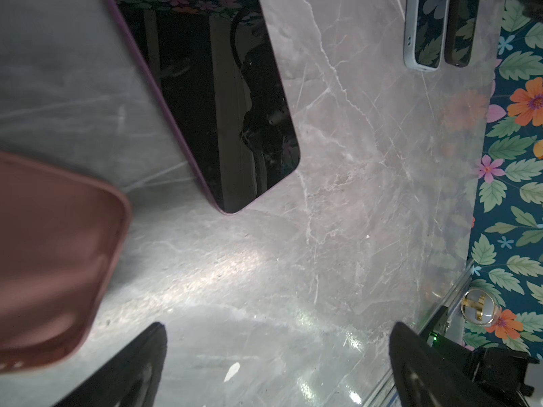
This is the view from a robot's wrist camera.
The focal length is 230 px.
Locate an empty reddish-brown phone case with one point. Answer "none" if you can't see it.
column 38, row 253
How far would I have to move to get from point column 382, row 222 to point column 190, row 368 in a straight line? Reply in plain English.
The actual distance between point column 382, row 222 and point column 190, row 368 is close to 9.1 inches.
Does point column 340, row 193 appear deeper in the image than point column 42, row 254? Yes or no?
Yes.
